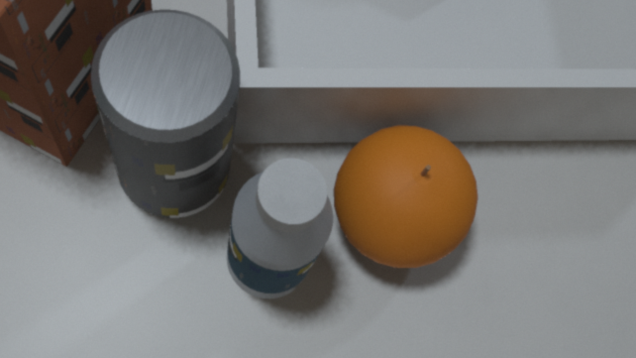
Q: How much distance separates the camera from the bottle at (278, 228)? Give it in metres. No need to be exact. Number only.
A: 0.33
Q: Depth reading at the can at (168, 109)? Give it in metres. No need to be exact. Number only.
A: 0.33
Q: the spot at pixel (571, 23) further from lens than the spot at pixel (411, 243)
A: Yes
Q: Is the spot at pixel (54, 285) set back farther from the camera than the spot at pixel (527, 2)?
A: No
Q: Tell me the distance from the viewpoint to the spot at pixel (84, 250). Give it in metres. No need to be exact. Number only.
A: 0.42
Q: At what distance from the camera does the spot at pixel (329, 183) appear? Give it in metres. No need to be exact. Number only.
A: 0.46
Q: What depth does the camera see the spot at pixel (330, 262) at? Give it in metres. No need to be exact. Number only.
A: 0.44
